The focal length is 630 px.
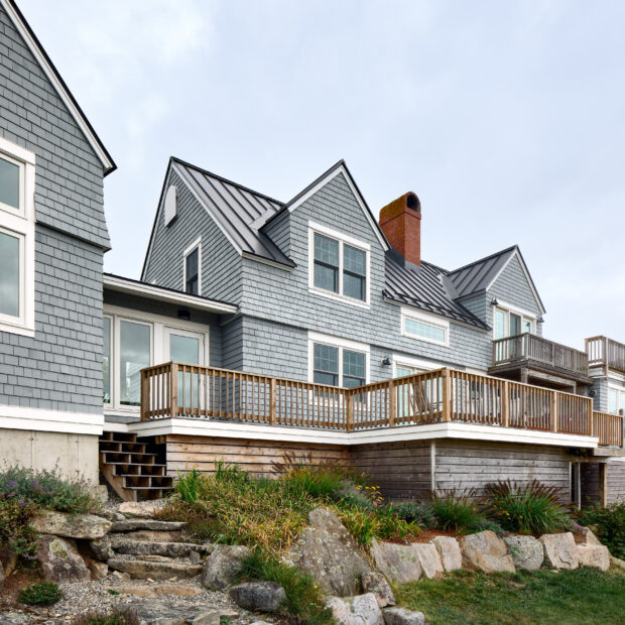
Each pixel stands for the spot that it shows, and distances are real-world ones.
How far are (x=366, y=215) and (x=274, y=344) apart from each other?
4647 millimetres

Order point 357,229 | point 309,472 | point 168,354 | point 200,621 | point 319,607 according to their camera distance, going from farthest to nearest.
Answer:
point 357,229 → point 168,354 → point 309,472 → point 319,607 → point 200,621

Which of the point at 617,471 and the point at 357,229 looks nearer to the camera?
the point at 357,229

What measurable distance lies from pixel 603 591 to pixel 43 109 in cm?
1215

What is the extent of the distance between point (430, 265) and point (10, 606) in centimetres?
1875

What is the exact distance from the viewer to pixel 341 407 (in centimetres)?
1452

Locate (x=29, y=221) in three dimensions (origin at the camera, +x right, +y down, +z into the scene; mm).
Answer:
(-4411, -1423, 9781)

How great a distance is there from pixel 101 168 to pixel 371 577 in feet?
26.2

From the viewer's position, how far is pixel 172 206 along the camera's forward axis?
17656 mm

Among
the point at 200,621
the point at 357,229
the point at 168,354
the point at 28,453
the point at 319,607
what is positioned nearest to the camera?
the point at 200,621

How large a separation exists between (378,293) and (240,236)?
14.2 ft

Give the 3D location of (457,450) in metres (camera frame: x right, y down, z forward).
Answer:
(2.85, 2.71, 12.34)

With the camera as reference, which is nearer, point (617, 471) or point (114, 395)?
point (114, 395)

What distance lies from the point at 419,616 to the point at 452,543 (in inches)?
101

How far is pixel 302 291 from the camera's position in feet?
50.0

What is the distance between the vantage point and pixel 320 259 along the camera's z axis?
15789 millimetres

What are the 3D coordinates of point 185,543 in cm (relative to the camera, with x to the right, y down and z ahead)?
(-168, 307, 832)

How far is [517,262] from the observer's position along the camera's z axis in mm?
22609

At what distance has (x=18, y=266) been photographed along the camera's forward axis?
9625 millimetres

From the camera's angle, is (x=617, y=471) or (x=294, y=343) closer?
(x=294, y=343)

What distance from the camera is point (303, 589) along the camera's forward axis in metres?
7.45

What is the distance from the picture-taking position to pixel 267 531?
8383 millimetres

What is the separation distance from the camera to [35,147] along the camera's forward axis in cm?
1006
